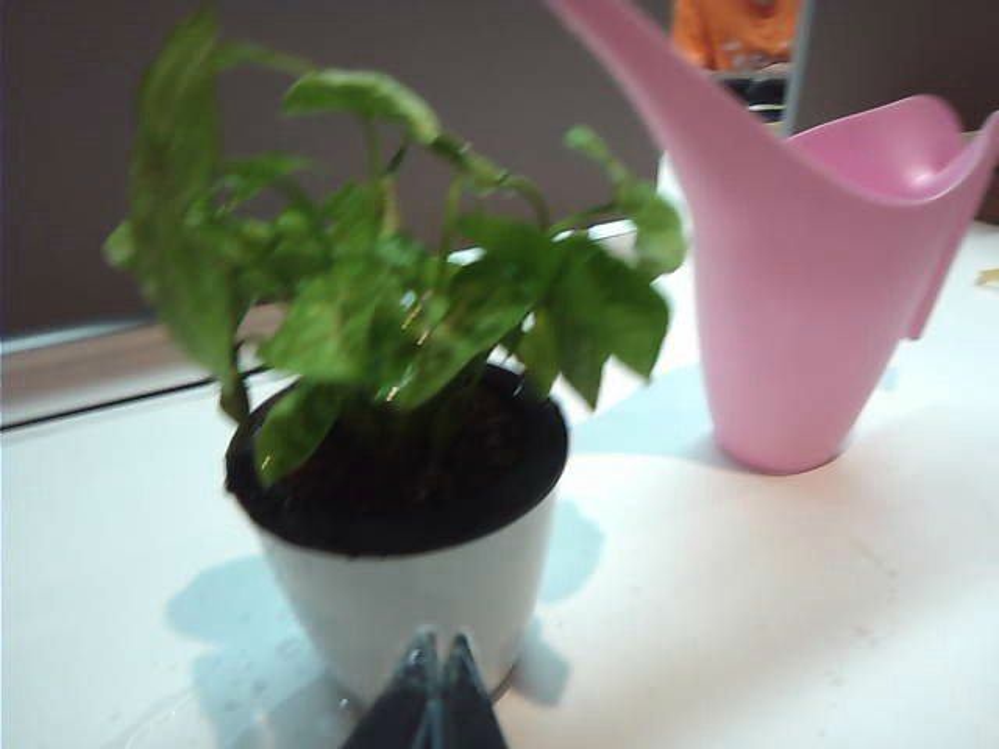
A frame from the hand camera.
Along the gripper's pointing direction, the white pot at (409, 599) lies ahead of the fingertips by 11.2 cm.
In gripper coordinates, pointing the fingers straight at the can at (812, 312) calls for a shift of 16.8 cm to the right and 7.6 cm down.
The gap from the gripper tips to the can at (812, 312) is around 34.3 cm.
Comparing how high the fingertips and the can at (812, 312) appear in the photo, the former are lower.
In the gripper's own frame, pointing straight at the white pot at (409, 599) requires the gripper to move down.
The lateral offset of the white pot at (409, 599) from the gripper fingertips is 2.7 cm to the left.
